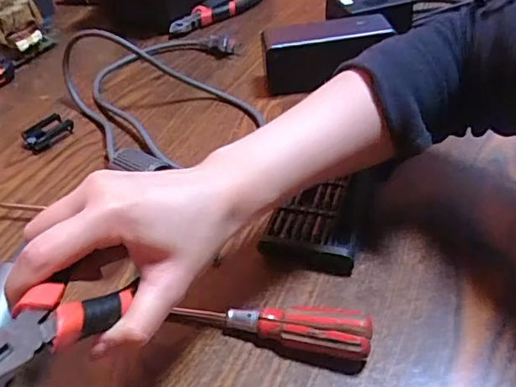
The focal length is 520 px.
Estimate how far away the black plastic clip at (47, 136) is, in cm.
52.1
